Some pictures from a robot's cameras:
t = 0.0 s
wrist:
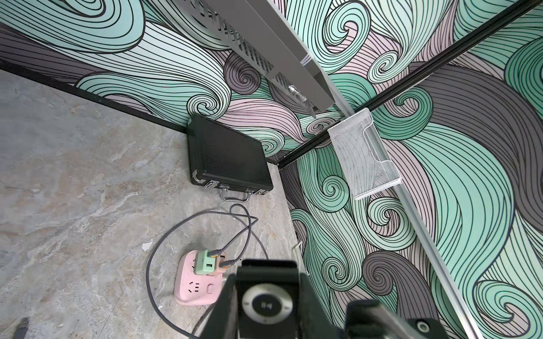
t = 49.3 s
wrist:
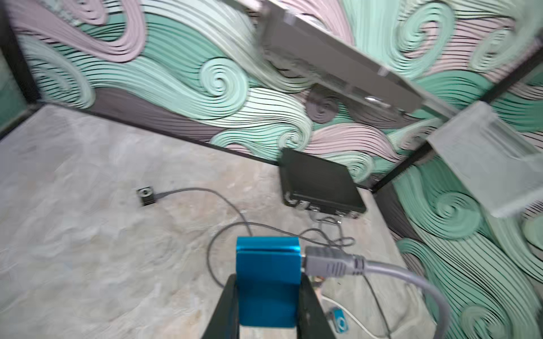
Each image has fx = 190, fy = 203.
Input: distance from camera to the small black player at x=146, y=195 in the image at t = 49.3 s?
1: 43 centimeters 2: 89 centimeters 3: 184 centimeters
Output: 1
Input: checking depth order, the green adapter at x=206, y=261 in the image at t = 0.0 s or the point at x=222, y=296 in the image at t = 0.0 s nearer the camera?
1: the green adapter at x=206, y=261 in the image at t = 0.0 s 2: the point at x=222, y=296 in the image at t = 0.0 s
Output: 2
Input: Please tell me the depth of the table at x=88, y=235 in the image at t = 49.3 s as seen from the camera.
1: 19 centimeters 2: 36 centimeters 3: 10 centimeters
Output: 2
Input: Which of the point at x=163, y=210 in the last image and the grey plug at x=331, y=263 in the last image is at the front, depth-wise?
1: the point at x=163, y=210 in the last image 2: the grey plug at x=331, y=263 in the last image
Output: 2
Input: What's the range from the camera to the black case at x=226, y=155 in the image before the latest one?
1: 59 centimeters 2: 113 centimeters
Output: 1
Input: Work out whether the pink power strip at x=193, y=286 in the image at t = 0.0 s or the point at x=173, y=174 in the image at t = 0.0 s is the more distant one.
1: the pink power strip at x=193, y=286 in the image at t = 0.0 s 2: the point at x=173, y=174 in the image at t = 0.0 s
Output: 2
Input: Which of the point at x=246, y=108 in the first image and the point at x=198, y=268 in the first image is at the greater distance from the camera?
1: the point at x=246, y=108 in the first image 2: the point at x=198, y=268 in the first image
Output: 1
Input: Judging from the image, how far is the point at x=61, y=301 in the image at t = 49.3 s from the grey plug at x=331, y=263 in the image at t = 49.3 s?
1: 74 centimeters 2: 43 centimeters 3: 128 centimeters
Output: 2
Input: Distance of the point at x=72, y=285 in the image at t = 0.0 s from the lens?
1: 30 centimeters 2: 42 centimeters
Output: 1
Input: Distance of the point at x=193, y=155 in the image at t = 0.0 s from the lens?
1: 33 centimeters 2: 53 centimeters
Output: 2
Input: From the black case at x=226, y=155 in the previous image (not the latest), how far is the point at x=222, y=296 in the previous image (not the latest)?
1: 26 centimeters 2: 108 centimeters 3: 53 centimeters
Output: 3
